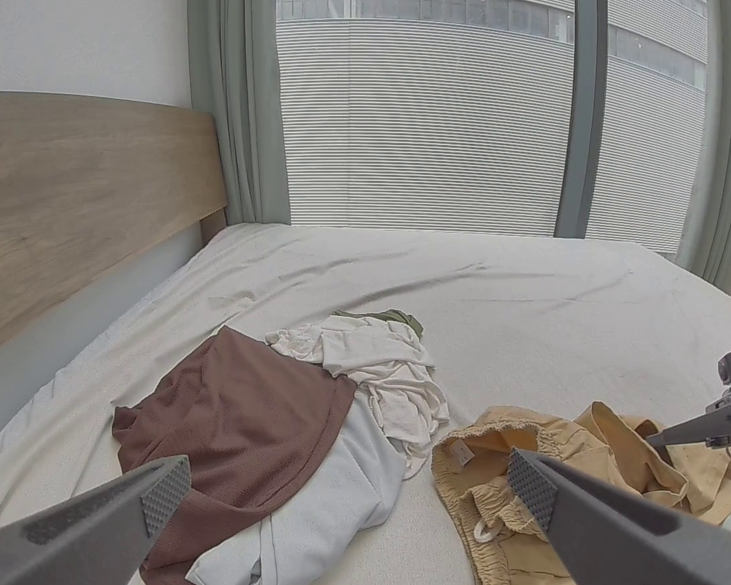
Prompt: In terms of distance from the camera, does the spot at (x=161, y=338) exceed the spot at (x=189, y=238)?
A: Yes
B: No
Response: B

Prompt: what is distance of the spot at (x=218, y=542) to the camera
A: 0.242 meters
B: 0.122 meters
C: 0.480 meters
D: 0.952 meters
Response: A

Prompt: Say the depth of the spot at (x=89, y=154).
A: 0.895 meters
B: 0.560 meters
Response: B

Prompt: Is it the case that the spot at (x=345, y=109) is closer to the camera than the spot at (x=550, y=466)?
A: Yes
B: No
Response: B

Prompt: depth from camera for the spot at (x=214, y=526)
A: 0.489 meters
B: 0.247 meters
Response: B

